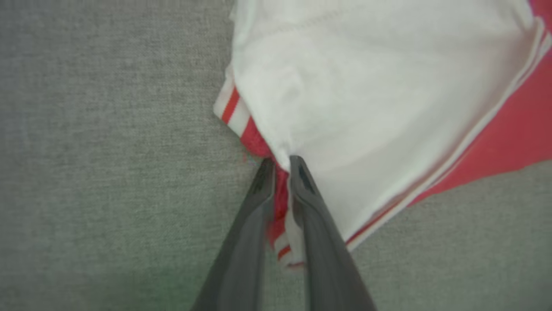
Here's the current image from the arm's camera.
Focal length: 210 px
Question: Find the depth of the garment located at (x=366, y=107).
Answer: 96 millimetres

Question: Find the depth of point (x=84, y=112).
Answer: 85 millimetres

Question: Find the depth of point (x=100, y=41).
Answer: 86 millimetres

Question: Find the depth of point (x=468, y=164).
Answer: 100 millimetres

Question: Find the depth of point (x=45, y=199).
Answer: 84 millimetres

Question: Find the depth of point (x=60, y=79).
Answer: 84 millimetres

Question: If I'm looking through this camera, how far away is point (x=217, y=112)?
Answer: 90 millimetres

